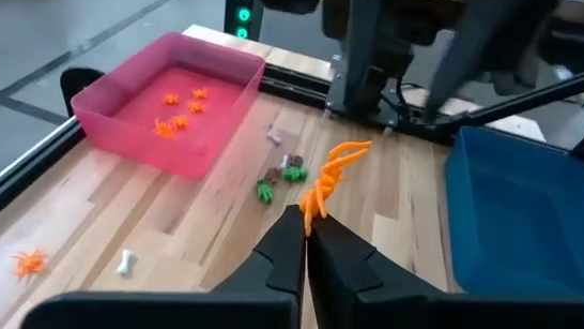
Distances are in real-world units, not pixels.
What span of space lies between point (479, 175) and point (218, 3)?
3.107 meters

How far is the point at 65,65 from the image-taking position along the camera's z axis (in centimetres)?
203.0

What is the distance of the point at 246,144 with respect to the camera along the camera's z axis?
518mm

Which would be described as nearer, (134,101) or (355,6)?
(355,6)

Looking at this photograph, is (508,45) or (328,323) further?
(508,45)

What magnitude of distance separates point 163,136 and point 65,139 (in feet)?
0.493

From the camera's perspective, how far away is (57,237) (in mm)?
354

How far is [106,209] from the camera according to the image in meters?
0.390

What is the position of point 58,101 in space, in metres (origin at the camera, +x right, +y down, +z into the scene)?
(-1.255, -0.339, 1.787)

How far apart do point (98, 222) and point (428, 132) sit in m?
0.517

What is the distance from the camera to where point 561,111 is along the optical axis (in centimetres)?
248.9

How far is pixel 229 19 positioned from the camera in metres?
2.098

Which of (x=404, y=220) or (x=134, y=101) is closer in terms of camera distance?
(x=404, y=220)

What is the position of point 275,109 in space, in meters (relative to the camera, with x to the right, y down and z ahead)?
(-0.029, -0.093, 0.594)

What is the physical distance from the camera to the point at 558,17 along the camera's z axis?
15.7 centimetres

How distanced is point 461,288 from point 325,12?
0.366 m

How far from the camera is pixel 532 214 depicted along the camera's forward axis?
52.4cm
